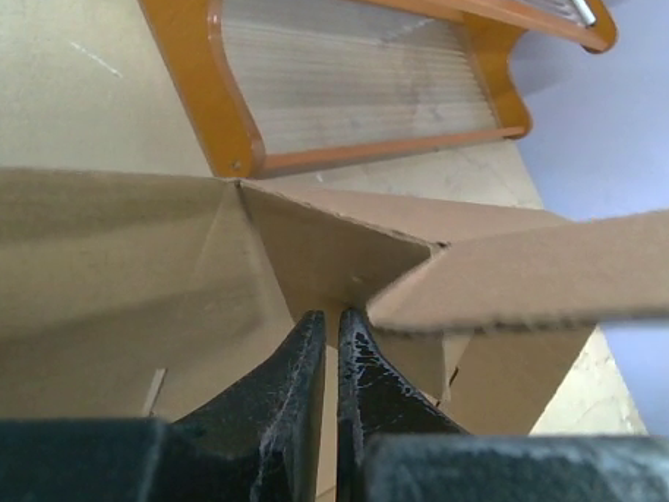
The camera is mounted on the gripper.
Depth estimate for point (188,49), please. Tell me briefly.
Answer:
The camera sees point (188,49) at a depth of 353 millimeters.
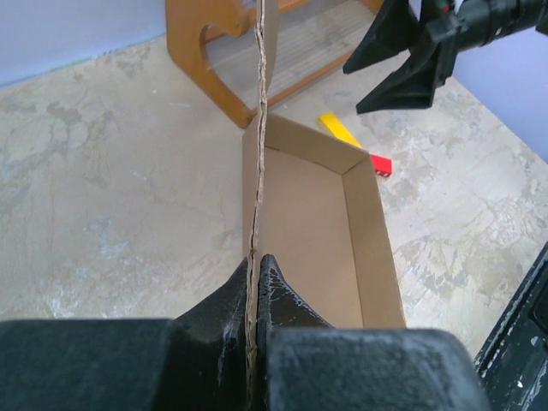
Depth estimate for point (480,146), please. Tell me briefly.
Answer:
The camera sees point (480,146) at a depth of 658 millimeters.
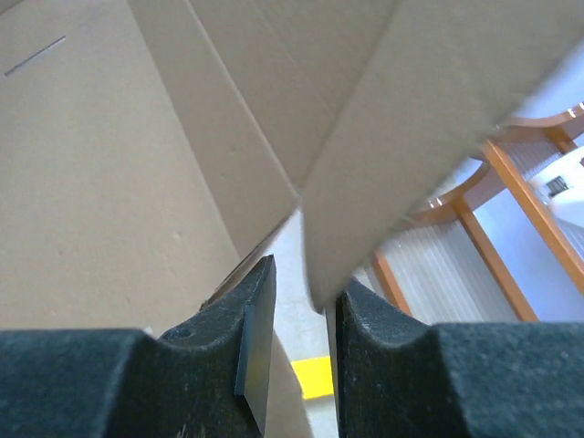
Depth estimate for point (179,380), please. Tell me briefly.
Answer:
The camera sees point (179,380) at a depth of 45 millimeters.
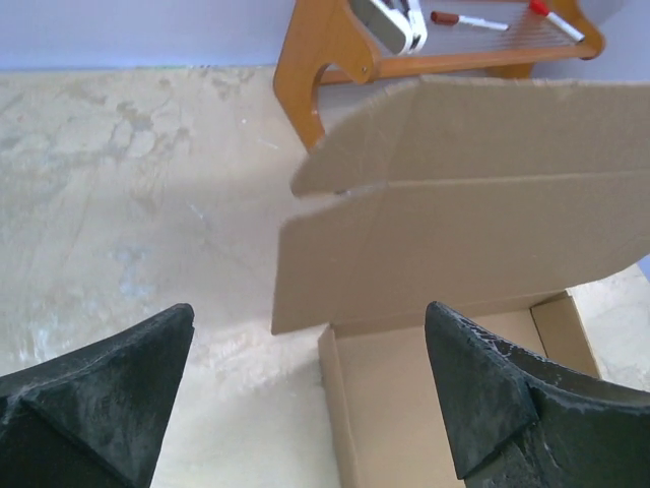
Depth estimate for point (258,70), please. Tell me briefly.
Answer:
The camera sees point (258,70) at a depth of 562 millimeters.
